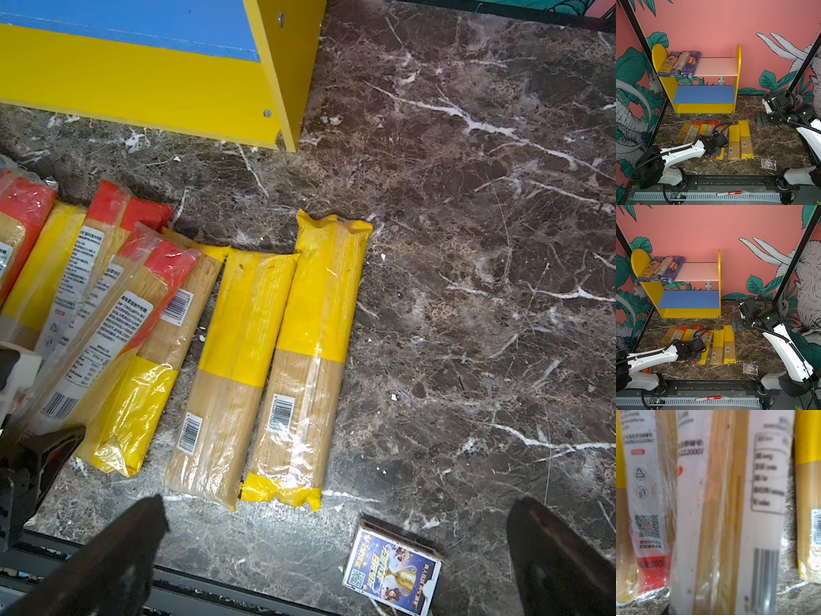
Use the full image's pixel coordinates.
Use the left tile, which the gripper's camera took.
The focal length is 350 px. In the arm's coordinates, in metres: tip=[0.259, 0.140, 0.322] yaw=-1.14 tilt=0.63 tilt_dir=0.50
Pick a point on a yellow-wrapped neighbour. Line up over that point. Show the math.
Yellow-wrapped neighbour: at (143, 383)
Where the gripper would land: (349, 409)
Error right in the image: about -0.233 m
Error up in the image: about 0.025 m
Image right, in the arm's axes = (cos(yaw), sin(yaw)) = (cos(-1.14), sin(-1.14)) = (0.418, -0.909)
Image up, in the arm's axes = (-sin(yaw), cos(yaw)) = (0.909, 0.418)
Move = error right * image right + error up * image up = -0.233 * (0.418, -0.909) + 0.025 * (0.909, 0.418) = (-0.075, 0.222) m
Goal = tip + move = (0.259, 0.140) + (-0.075, 0.222) = (0.184, 0.362) m
Distance to move = sqrt((-0.075)^2 + 0.222^2) = 0.234 m
Lined up before moving (within 0.02 m)? 0.234 >= 0.02, so no
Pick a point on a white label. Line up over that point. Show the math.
White label: at (112, 331)
Where the gripper would land: (349, 409)
Error right in the image: about -0.250 m
Error up in the image: about 0.076 m
Image right, in the arm's axes = (cos(yaw), sin(yaw)) = (cos(-1.14), sin(-1.14)) = (0.418, -0.909)
Image up, in the arm's axes = (-sin(yaw), cos(yaw)) = (0.909, 0.418)
Move = error right * image right + error up * image up = -0.250 * (0.418, -0.909) + 0.076 * (0.909, 0.418) = (-0.035, 0.259) m
Goal = tip + move = (0.259, 0.140) + (-0.035, 0.259) = (0.224, 0.399) m
Distance to move = sqrt((-0.035)^2 + 0.259^2) = 0.261 m
Lined up before moving (within 0.02 m)? 0.261 >= 0.02, so no
